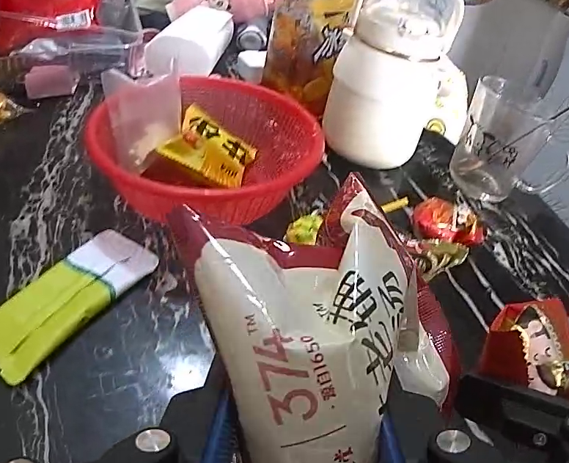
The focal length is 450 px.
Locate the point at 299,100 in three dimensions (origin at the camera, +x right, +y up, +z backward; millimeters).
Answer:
(15, 134, -449)

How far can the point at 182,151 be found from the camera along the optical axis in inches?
13.16

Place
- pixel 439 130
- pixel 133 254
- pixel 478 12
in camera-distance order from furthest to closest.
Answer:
pixel 478 12
pixel 439 130
pixel 133 254

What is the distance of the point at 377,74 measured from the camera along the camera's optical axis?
14.05 inches

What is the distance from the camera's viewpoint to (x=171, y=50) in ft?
1.536

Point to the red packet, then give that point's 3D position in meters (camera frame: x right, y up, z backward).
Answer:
(539,345), at (0.089, -0.040, -0.136)

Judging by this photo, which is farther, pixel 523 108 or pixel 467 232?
pixel 523 108

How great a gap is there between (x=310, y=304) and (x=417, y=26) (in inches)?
12.29

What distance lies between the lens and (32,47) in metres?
0.422

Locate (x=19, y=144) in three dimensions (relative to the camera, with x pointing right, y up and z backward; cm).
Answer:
(-24.8, 8.2, -36.4)

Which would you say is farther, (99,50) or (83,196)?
(99,50)

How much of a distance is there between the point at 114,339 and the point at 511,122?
362mm

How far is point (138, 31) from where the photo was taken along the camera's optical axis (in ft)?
1.515

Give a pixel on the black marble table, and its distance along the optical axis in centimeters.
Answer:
(66,213), 31.2 centimeters

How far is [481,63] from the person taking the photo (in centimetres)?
218.5

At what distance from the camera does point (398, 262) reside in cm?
11.3

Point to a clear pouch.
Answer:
(147,118)

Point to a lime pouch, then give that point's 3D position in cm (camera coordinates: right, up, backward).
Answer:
(59,309), at (-13.4, -4.5, -24.1)

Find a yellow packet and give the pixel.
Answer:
[213, 155]

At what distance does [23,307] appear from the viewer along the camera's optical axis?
0.236 metres

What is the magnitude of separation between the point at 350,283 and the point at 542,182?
2.352ft

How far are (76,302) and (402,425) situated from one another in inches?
8.71
